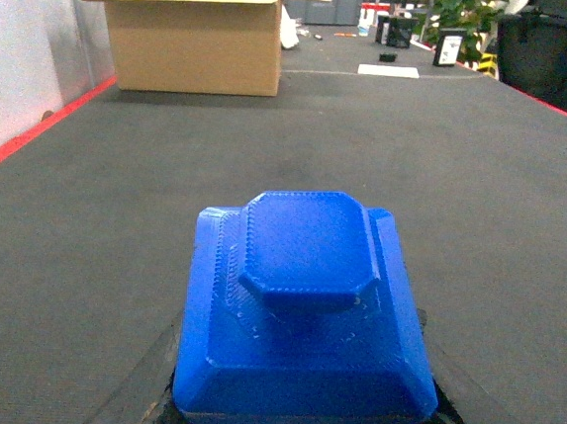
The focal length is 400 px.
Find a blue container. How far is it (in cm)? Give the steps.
Position in the image: (302, 358)
Edge pixels: (183, 324), (418, 324)
Apparent span = 418 - 183 = 235 px
True span ~ 4.0 cm
Distance from the camera = focal length * true span / apparent span = 400 * 4.0 / 235 = 6.8 cm
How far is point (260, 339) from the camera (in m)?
0.064
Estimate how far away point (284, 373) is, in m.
0.062
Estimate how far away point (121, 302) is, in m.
0.431
